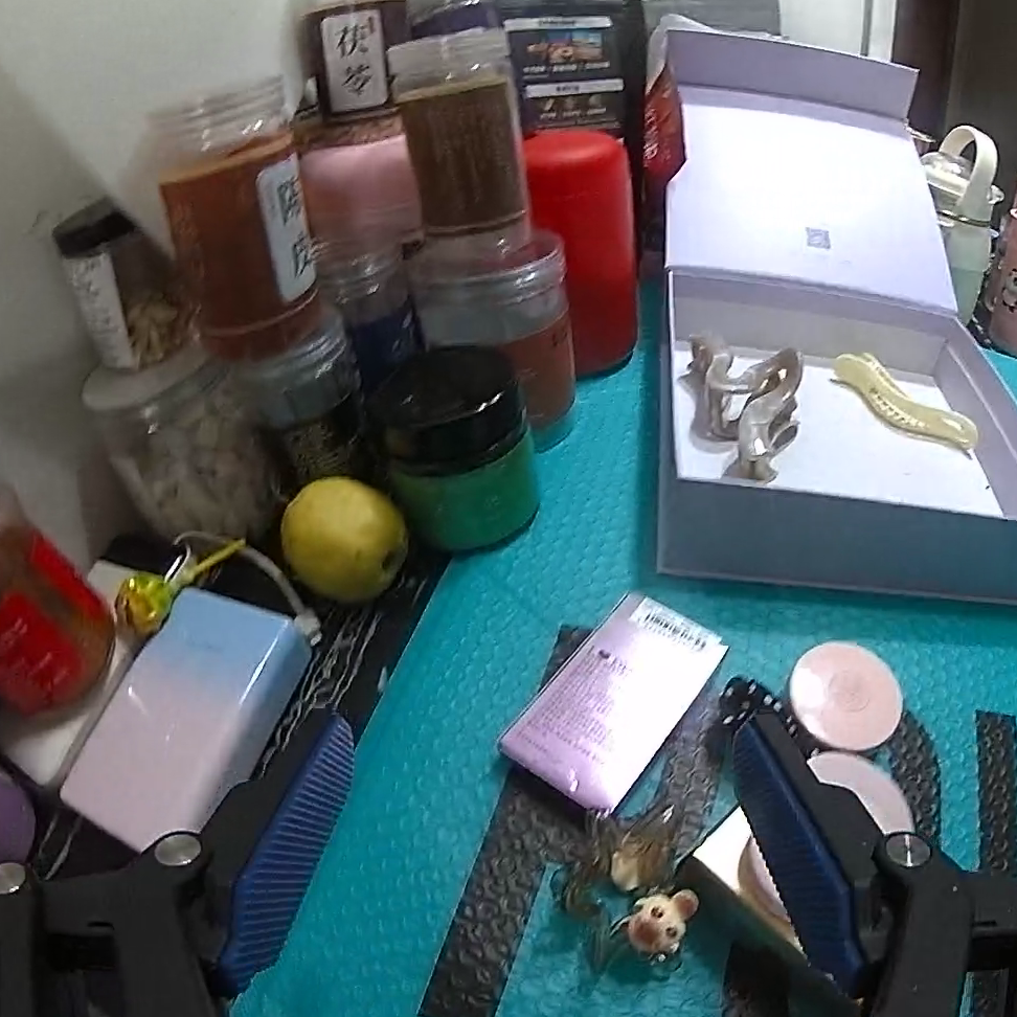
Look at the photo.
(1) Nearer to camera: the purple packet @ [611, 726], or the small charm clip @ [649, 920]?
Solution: the small charm clip
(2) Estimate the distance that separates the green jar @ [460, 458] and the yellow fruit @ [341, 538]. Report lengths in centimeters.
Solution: 6.2 cm
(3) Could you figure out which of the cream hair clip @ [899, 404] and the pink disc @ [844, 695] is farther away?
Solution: the cream hair clip
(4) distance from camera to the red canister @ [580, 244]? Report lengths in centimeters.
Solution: 34.5 cm
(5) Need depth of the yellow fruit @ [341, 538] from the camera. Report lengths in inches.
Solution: 10.5 in
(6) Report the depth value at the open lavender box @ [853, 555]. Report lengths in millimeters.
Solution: 271 mm
